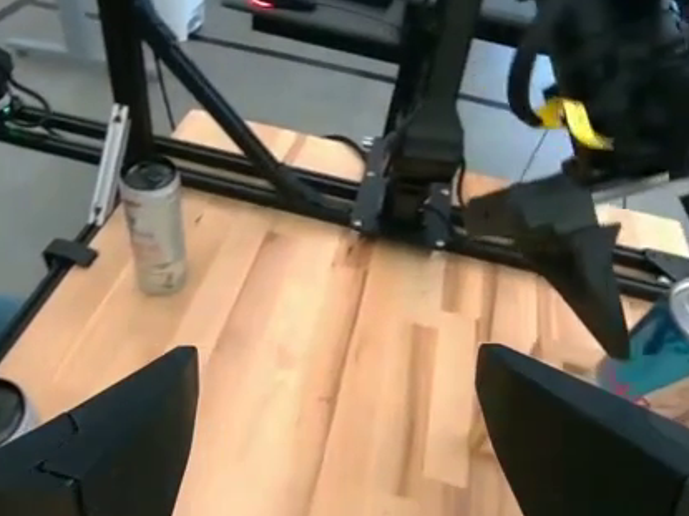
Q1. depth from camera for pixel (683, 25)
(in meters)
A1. 0.259

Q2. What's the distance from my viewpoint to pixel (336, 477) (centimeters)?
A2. 48.8

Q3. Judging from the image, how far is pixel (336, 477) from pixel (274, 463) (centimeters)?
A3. 5.8

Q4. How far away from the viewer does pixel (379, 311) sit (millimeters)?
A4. 629

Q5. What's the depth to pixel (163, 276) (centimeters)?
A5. 56.8

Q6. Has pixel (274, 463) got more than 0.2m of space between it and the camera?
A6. Yes.

